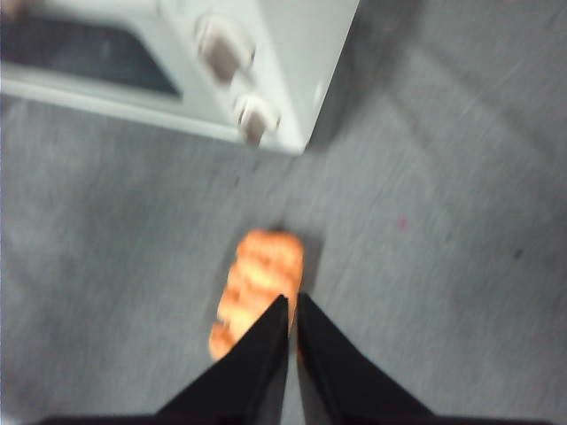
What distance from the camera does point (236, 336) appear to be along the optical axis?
0.294 meters

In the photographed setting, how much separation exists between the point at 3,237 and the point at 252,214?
0.256m

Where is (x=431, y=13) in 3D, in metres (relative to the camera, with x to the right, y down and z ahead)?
(0.146, -0.204, 0.414)

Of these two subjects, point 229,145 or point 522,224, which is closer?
point 522,224

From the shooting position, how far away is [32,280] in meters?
0.378

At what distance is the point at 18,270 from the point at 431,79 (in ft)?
1.431

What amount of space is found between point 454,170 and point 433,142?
32mm

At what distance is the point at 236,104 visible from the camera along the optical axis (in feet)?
0.992

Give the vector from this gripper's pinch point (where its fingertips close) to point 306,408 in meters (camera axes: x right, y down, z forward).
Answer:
(0.003, 0.023, -0.017)

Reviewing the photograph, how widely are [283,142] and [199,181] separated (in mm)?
100

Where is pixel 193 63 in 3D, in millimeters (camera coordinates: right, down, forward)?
(-66, -102, 275)

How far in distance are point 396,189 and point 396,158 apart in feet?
0.101

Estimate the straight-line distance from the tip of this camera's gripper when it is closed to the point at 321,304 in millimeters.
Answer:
211

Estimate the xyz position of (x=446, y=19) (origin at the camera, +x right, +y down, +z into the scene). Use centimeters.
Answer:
(15.8, -19.5, 40.8)

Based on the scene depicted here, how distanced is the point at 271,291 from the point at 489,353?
16.6 cm

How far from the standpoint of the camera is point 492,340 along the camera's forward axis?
0.974 feet

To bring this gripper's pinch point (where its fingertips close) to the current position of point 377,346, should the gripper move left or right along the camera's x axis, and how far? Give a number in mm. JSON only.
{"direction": "right", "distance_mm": 66}

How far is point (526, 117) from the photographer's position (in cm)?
35.5

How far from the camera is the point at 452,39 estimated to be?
39.8 cm

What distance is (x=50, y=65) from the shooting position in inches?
16.66

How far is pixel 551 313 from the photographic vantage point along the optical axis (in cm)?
29.6

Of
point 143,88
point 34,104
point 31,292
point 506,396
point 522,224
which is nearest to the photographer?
point 506,396

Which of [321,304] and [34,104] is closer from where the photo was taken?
[321,304]

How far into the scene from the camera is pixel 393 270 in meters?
0.327

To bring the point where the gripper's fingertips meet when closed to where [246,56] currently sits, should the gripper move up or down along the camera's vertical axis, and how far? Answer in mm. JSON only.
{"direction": "up", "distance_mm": 123}

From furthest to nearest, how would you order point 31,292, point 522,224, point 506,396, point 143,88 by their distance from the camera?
1. point 31,292
2. point 143,88
3. point 522,224
4. point 506,396

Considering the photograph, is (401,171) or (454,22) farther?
(454,22)
